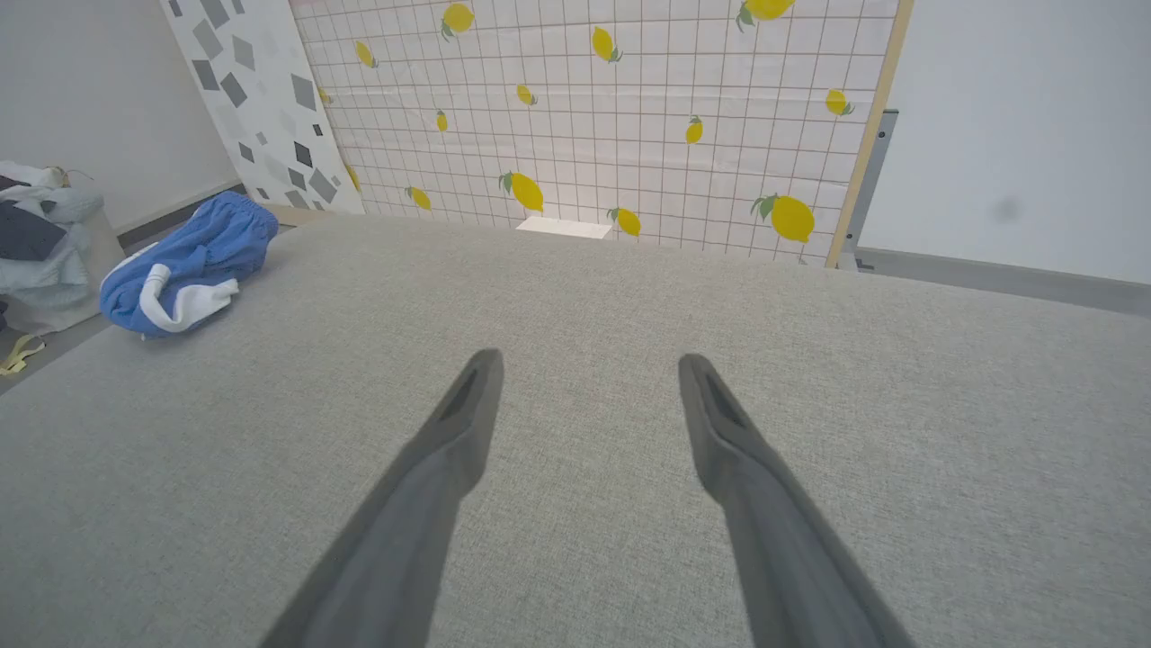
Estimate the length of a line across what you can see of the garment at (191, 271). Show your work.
Physical size ≈ 16.8 cm
Endpoints: (118, 325), (271, 214)
Size in pixels = √((271 − 118)² + (325 − 214)²) = 189 px
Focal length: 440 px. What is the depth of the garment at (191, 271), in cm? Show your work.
Distance from the camera = focal length × physical size / size in pixels = 440 × 16.8 / 189 = 39.1 cm
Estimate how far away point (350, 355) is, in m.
0.338
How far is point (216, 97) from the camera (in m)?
1.255
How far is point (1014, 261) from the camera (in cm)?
87.0
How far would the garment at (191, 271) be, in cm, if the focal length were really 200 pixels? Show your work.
Distance from the camera = focal length × physical size / size in pixels = 200 × 16.8 / 189 = 17.8 cm
